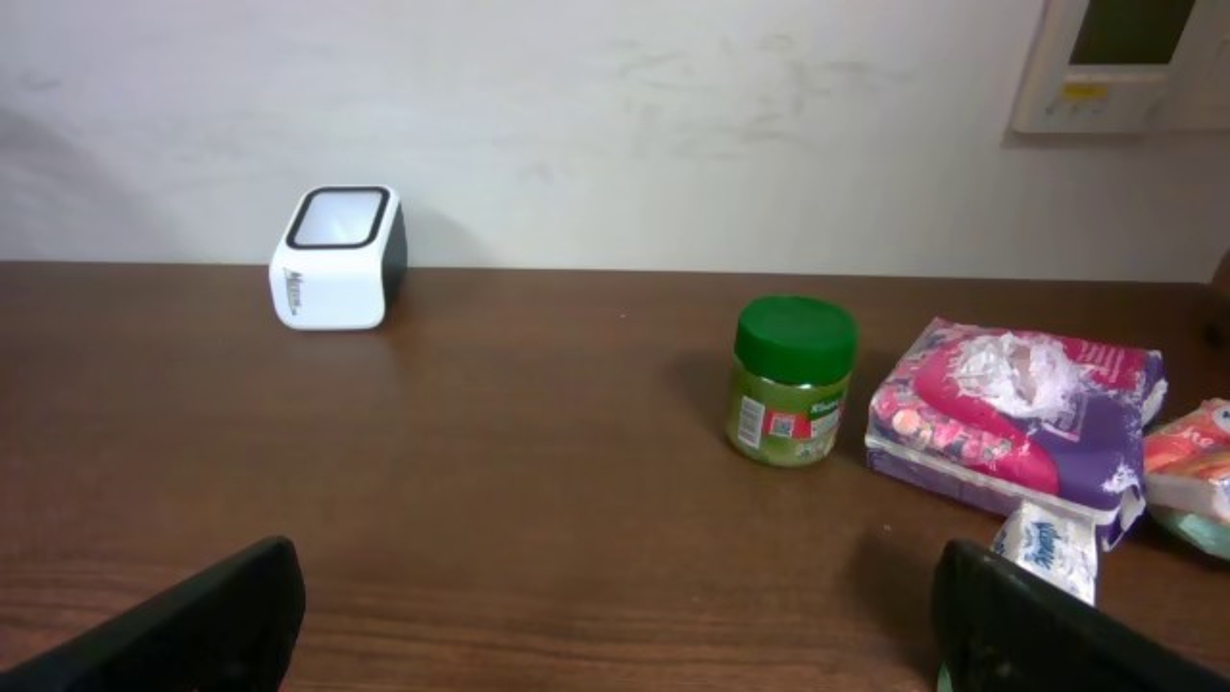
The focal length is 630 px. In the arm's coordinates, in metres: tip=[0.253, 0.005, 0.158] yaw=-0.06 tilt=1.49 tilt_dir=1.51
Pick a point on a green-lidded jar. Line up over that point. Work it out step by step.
Green-lidded jar: pixel (796, 337)
Spot straight below the gripper: below the picture
Error right in the picture ≈ 0.098 m
Error up in the picture ≈ 0.227 m
Picture right, in the arm's axes = (cos(yaw), sin(yaw)) = (cos(-0.06), sin(-0.06)) = (0.998, -0.060)
Picture up, in the arm's axes = (-sin(yaw), cos(yaw)) = (0.060, 0.998)
Move = error right × picture right + error up × picture up = 0.098 × (0.998, -0.060) + 0.227 × (0.060, 0.998) = (0.111, 0.221) m
Target = tip + move = (0.253, 0.005) + (0.111, 0.221) = (0.364, 0.226) m
Distance to move = √(0.111² + 0.221²) = 0.247 m
Lined up before the move (within 0.02 m)? 0.247 ≥ 0.02, so no
